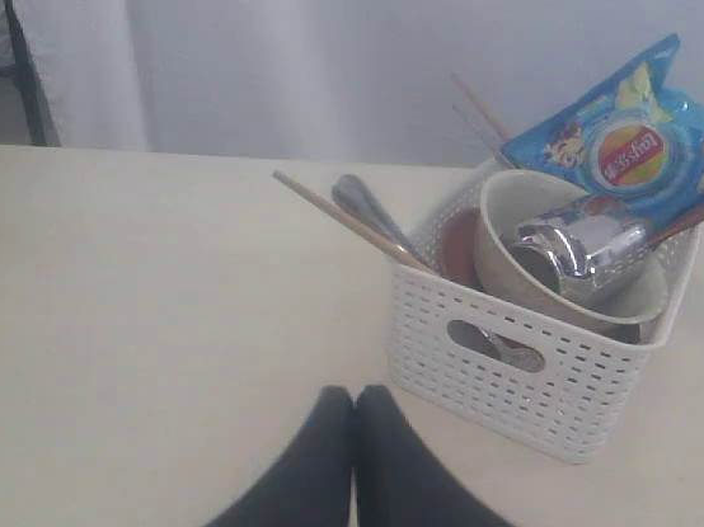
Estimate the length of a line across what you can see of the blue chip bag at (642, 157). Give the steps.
Actual size ≈ 10.3 cm
Edges: (596, 88), (679, 212)
Apparent size = sqrt((679 - 596)^2 + (212 - 88)^2) = 149 px
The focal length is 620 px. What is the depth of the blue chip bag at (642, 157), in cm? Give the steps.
Distance from the camera = focal length * actual size / apparent size = 620 * 10.3 / 149 = 42.9 cm
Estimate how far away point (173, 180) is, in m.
0.644
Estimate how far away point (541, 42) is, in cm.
82.6
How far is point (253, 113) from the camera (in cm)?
87.2
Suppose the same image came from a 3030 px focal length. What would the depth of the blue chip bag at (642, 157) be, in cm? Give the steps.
Distance from the camera = focal length * actual size / apparent size = 3030 * 10.3 / 149 = 209.5 cm
